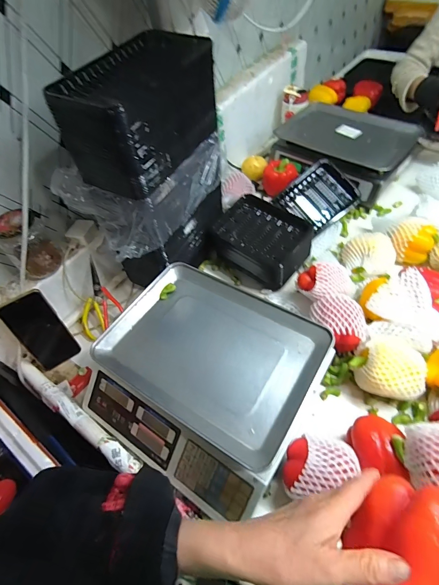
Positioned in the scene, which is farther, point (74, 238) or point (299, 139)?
point (299, 139)

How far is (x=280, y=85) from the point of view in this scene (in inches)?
37.52

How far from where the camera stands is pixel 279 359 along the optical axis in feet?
1.613

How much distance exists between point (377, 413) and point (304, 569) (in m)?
0.364

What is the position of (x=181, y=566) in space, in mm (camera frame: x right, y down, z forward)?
(-29, 211, 246)

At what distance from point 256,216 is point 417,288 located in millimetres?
352

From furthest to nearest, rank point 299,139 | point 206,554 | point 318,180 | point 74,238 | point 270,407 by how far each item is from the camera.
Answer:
point 299,139 > point 318,180 > point 74,238 > point 270,407 > point 206,554

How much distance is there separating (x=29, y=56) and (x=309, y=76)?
41.10 inches

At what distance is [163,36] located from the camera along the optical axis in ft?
1.705

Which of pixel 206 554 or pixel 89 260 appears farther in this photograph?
pixel 89 260

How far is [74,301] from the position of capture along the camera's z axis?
683mm

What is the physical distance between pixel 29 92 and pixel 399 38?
1.643 metres

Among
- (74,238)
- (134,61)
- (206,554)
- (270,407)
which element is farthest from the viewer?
(74,238)

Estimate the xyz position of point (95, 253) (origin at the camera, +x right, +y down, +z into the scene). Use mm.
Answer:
(-263, -82, 678)

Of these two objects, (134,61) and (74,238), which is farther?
(74,238)

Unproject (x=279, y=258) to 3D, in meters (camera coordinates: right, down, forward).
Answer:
(0.121, -0.069, 0.645)

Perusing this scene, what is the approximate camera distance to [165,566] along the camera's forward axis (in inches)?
9.71

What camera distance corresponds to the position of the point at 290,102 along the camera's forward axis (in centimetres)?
92.9

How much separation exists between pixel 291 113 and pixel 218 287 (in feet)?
2.182

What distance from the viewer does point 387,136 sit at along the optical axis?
829 mm

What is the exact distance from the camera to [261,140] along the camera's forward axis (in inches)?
39.58

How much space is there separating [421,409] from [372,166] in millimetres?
548

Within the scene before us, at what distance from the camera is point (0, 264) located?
599 millimetres
